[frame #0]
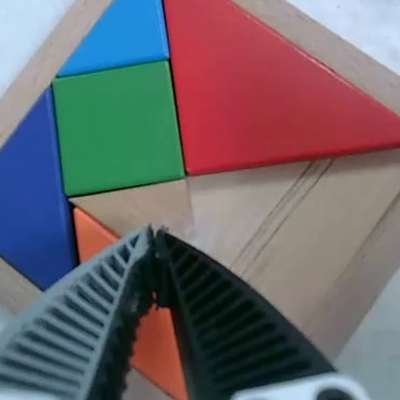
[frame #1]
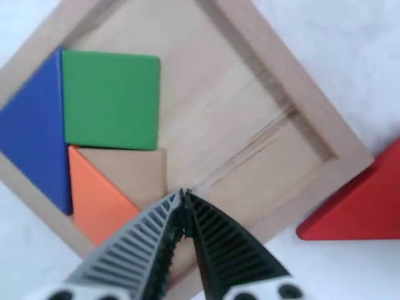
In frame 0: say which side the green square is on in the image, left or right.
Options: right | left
left
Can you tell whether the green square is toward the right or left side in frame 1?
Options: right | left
left
